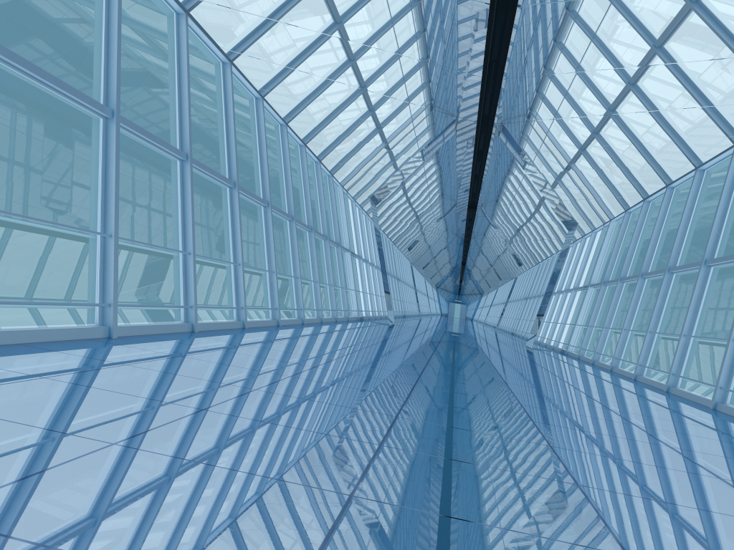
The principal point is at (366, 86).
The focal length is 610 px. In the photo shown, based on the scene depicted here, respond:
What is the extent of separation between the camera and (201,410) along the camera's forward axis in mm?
3375

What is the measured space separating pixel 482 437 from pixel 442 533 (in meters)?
1.98

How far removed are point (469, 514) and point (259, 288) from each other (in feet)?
83.1

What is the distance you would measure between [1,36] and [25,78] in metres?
4.59

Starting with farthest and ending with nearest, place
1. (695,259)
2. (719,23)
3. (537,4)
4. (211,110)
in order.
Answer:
1. (211,110)
2. (695,259)
3. (719,23)
4. (537,4)

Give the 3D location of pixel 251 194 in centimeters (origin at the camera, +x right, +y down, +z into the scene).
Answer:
(-215, 202, 1129)

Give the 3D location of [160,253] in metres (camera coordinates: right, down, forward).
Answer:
(-10.58, 8.59, 31.15)

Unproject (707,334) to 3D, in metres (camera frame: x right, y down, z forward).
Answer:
(13.76, 10.05, 24.50)

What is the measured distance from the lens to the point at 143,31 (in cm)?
4305

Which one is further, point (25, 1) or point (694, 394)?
point (25, 1)

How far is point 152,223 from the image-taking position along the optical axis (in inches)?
1289

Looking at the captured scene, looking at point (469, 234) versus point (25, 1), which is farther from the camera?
point (25, 1)

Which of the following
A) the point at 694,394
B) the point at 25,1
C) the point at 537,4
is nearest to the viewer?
the point at 537,4

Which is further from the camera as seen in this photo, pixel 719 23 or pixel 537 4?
pixel 719 23

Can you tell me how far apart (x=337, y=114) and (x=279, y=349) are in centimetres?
562

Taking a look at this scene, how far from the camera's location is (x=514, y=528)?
2251mm

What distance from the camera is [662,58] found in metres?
7.26

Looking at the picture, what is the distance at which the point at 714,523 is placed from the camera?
108 inches

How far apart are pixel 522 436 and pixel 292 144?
99.4 feet

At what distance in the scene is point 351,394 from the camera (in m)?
4.77

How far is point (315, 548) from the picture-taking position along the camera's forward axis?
1801mm

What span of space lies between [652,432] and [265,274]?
2292cm

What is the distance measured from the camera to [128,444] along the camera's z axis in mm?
2542
